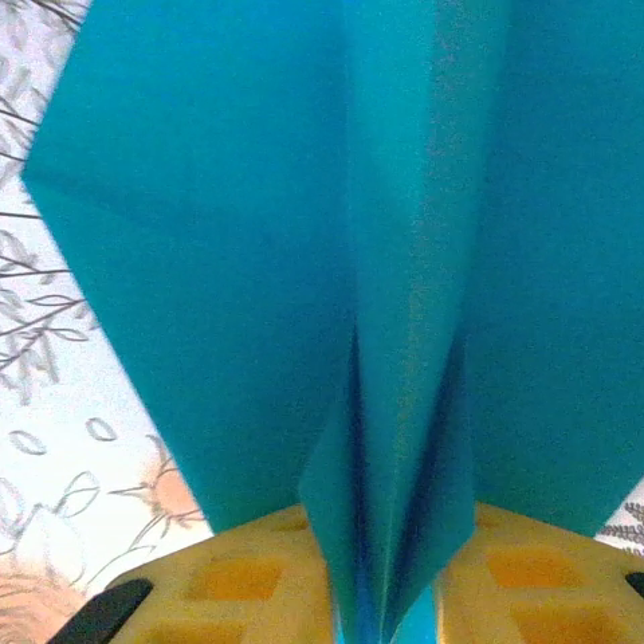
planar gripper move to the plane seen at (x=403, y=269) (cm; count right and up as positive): (0.3, 4.2)
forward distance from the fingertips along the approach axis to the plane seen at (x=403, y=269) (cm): 1.6
